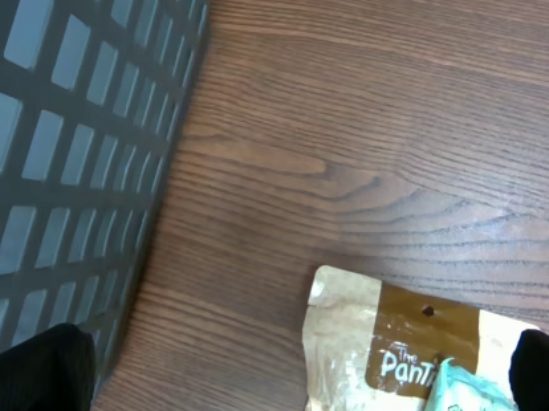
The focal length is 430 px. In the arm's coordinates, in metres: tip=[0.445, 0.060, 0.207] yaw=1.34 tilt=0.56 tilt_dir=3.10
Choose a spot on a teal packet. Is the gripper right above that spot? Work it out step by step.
Teal packet: at (471, 410)
Spot straight below the gripper: (328, 277)
Error right in the picture ≈ 0.083 m
Error up in the picture ≈ -0.073 m
Picture right, in the arm's axes = (cos(yaw), sin(yaw)) = (cos(1.34), sin(1.34)) = (0.229, 0.973)
Picture up, in the arm's axes = (-sin(yaw), cos(yaw)) = (-0.973, 0.229)
Move = error right × picture right + error up × picture up = 0.083 × (0.229, 0.973) + (-0.073) × (-0.973, 0.229) = (0.090, 0.064) m
Goal = tip + move = (0.445, 0.060) + (0.090, 0.064) = (0.535, 0.124) m
Length of the move = √(0.090² + 0.064²) = 0.110 m
Lined up (within 0.02 m)? 0.110 ≥ 0.02, so no
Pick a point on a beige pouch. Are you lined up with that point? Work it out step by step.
Beige pouch: at (382, 330)
Spot straight below the gripper: (328, 277)
Error right in the picture ≈ 0.034 m
Error up in the picture ≈ -0.032 m
Picture right, in the arm's axes = (cos(yaw), sin(yaw)) = (cos(1.34), sin(1.34)) = (0.229, 0.973)
Picture up, in the arm's axes = (-sin(yaw), cos(yaw)) = (-0.973, 0.229)
Move = error right × picture right + error up × picture up = 0.034 × (0.229, 0.973) + (-0.032) × (-0.973, 0.229) = (0.039, 0.026) m
Goal = tip + move = (0.445, 0.060) + (0.039, 0.026) = (0.484, 0.086) m
Length of the move = √(0.039² + 0.026²) = 0.047 m
Lined up (within 0.02 m)? 0.047 ≥ 0.02, so no
